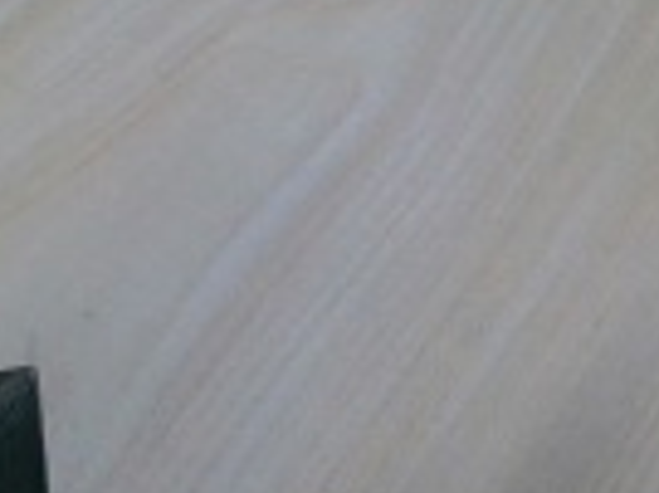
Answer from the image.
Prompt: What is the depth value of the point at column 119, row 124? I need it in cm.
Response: ~18.3 cm

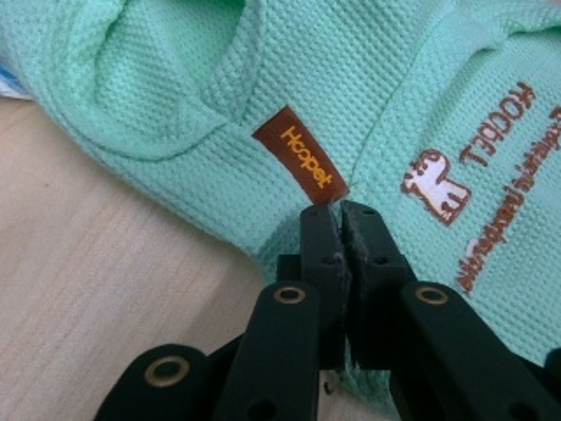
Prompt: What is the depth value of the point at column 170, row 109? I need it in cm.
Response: ~9.9 cm

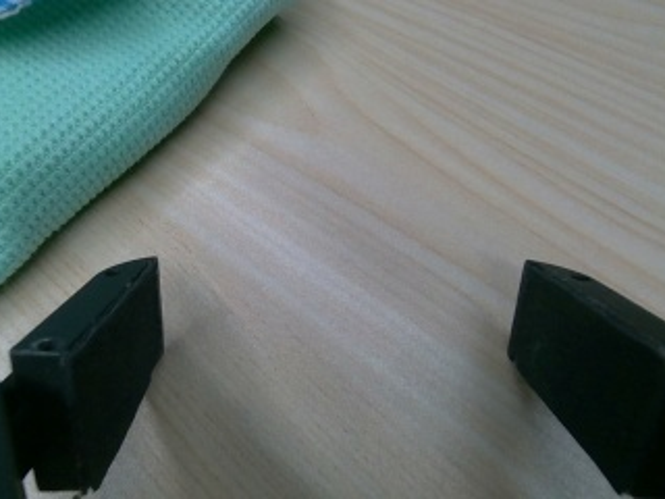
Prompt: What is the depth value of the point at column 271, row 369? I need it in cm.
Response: ~10.1 cm

